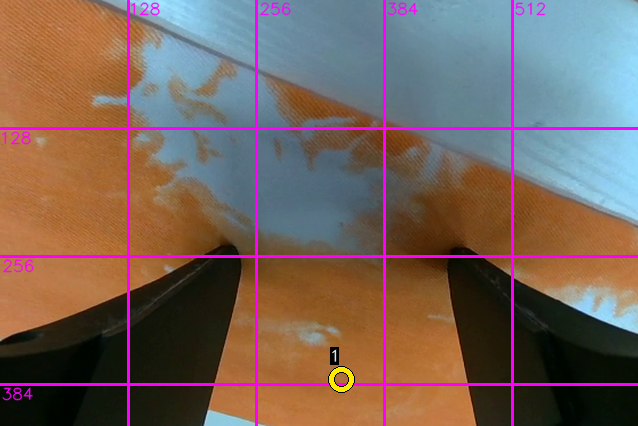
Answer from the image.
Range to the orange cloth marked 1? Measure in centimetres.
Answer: Around 18.8 cm
